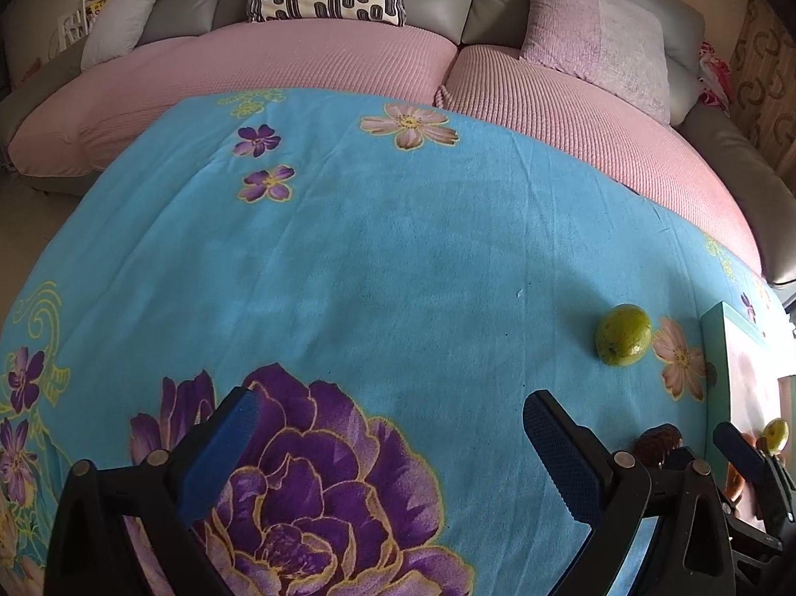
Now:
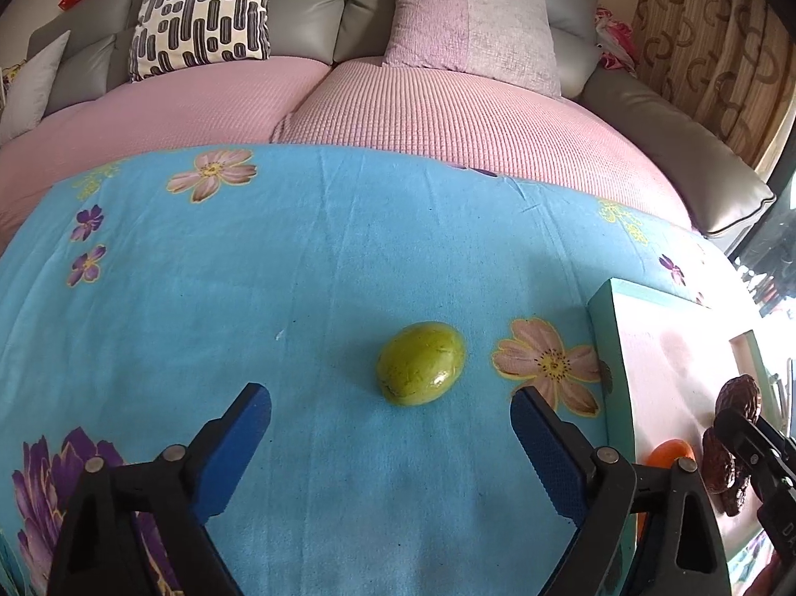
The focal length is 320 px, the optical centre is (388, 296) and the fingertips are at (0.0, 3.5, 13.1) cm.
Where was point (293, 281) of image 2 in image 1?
[524, 249]
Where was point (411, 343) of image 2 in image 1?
[631, 317]
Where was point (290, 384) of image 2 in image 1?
[534, 338]
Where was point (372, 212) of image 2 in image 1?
[568, 204]
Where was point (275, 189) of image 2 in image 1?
[482, 159]
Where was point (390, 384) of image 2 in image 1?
[616, 346]
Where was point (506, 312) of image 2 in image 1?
[657, 309]
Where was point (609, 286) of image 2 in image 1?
[721, 307]
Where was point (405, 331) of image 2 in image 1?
[621, 308]
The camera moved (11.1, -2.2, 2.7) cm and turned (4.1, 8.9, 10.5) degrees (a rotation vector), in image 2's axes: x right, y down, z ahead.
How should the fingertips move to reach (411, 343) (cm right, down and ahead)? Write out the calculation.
In image 1: (631, 317)
Lens distortion: too large to triangulate
Depth ≈ 14.3 cm
Right of the camera = (x − centre x) × depth / focal length = (411 − 388) × 14.3 / 320 = 1.0 cm
Down from the camera = (y − centre y) × depth / focal length = (343 − 296) × 14.3 / 320 = 2.1 cm
From the fingertips = (right, down, depth) − fingertips = (1.0, 2.1, 14.3) − (0.0, 3.5, 13.1) = (1.0, -1.4, 1.2) cm
Between the fingers? no
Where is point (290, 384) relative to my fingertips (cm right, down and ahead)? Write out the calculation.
In image 1: (534, 338)
Lens distortion: too large to triangulate
Depth ≈ 15.2 cm
Right of the camera ≈ -4.9 cm
Down from the camera ≈ 4.4 cm
From the fingertips = (right, down, depth) − fingertips = (-4.9, 4.4, 15.2) − (0.0, 3.5, 13.1) = (-4.9, 0.9, 2.1) cm
Between the fingers? no
